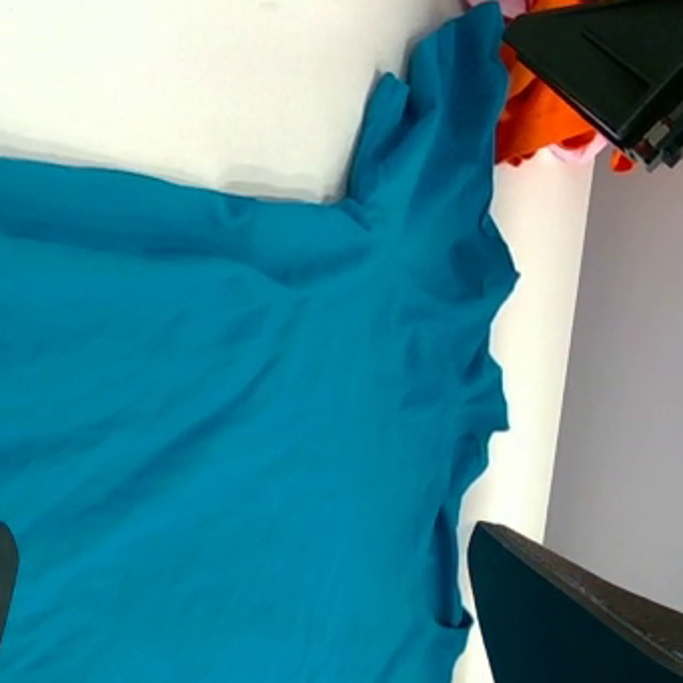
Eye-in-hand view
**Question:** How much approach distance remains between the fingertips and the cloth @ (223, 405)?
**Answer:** 0.133 m.

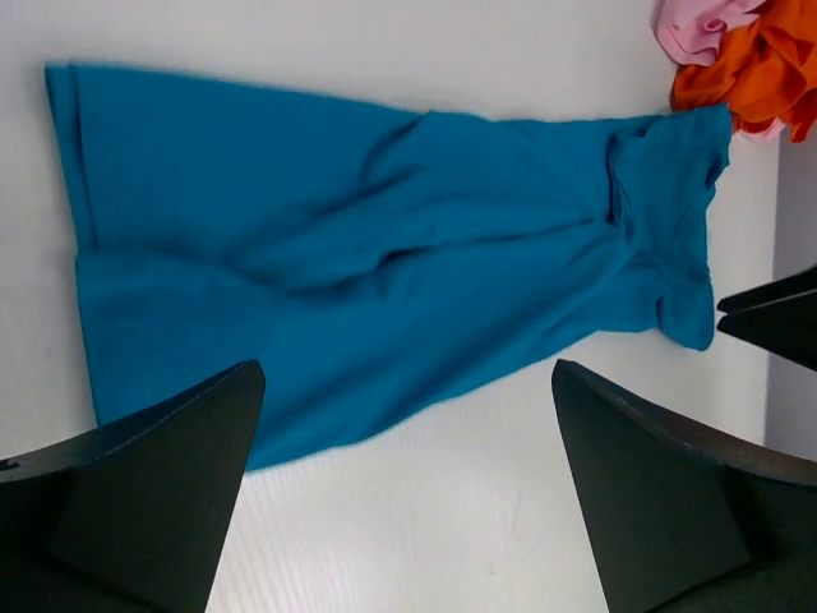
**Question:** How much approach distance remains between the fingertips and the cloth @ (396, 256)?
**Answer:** 0.123 m.

